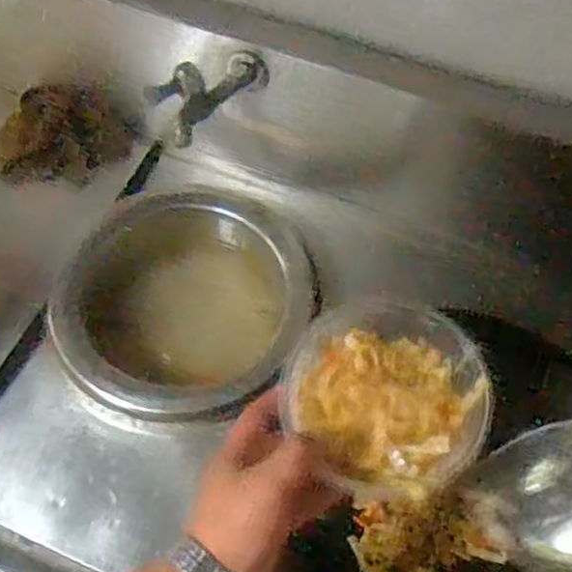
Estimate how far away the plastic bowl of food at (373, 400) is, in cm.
51.1
